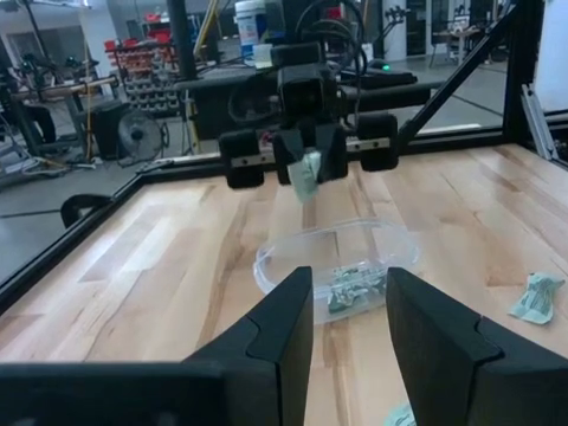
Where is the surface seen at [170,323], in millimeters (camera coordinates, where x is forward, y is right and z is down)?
(368, -105, 104)

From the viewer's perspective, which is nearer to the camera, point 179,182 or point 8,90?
point 179,182

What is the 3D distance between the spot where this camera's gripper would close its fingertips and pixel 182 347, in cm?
27.2

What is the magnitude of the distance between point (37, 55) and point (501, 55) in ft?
12.94

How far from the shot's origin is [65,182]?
10.876 feet

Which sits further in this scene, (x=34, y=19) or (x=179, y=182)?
(x=34, y=19)

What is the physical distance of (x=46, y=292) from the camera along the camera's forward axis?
0.45m

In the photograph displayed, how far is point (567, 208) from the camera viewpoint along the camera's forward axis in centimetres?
44.2

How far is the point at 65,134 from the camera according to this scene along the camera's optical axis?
3800 mm

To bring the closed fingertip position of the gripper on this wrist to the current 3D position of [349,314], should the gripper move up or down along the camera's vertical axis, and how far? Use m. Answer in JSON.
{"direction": "down", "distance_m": 0.073}

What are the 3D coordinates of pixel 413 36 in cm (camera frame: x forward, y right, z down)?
(380.6, 132.3, -180.4)

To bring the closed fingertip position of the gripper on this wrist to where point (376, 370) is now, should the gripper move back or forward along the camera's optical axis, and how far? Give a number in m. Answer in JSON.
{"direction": "forward", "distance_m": 0.178}

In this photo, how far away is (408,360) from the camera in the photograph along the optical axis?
0.09 m

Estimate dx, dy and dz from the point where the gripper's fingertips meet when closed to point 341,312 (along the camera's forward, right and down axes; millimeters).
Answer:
(240, 34, 72)

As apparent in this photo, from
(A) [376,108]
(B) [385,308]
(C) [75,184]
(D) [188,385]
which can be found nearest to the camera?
(D) [188,385]

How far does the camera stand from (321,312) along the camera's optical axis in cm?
35.1

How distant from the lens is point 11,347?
0.37 meters

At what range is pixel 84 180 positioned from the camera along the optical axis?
3.31 meters

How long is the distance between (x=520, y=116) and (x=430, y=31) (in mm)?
3687

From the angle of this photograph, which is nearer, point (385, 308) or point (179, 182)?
point (385, 308)

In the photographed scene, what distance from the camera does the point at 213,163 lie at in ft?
2.42

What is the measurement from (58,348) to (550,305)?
439 mm

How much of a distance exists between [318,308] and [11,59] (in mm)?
4147

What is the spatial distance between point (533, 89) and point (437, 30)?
3.72 m

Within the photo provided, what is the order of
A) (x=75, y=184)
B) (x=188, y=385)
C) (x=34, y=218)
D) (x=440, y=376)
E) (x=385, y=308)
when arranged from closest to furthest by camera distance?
1. (x=188, y=385)
2. (x=440, y=376)
3. (x=385, y=308)
4. (x=34, y=218)
5. (x=75, y=184)

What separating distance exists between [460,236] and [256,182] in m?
0.24

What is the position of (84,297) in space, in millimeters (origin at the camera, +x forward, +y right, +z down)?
(425, -212, 91)
